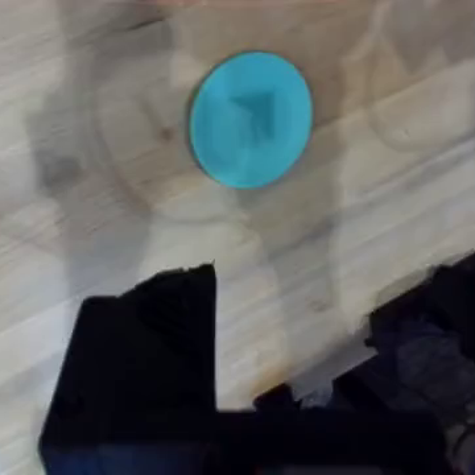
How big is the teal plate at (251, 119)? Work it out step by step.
Actual size ≈ 11.4 cm
Opposite edges: (250, 52), (250, 188)
Apparent size = 188 - 52 = 136 px
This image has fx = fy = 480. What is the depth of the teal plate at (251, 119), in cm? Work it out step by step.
Depth = focal length * actual size / apparent size = 480 * 11.4 / 136 = 40.2 cm
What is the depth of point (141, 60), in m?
0.37
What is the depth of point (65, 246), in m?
0.40
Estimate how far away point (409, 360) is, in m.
0.58
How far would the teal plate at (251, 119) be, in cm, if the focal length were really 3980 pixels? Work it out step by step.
Depth = focal length * actual size / apparent size = 3980 * 11.4 / 136 = 333.6 cm
